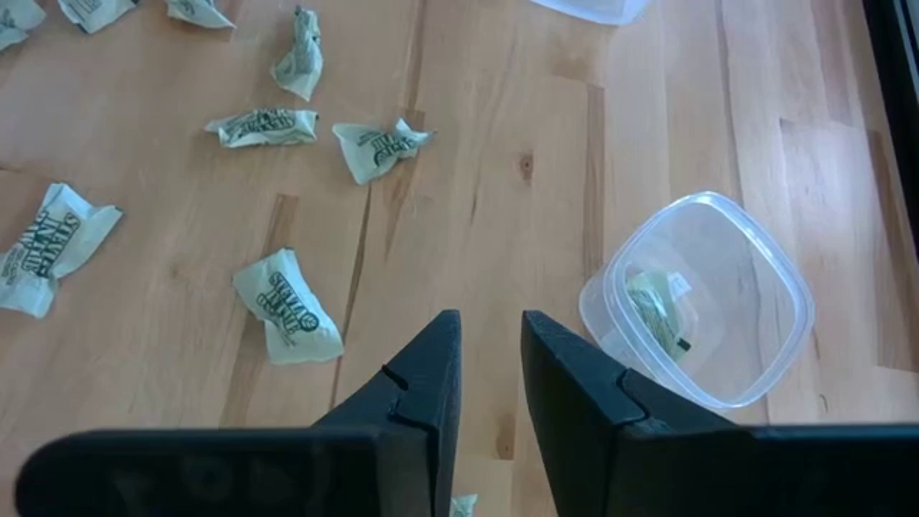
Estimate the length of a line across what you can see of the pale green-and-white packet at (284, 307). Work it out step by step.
Real size ≈ 5.0 cm
Endpoints: (261, 260), (311, 361)
Size in the image = √((311 − 261)² + (361 − 260)²) = 113 px
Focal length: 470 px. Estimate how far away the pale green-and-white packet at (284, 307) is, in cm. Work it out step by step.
Depth = focal length × real size / size in the image = 470 × 5.0 / 113 = 20.8 cm
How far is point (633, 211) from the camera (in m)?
0.27
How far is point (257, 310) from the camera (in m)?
0.20
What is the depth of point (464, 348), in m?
0.22
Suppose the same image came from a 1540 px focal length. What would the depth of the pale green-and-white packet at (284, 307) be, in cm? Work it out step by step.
Depth = focal length × real size / size in the image = 1540 × 5.0 / 113 = 68.1 cm
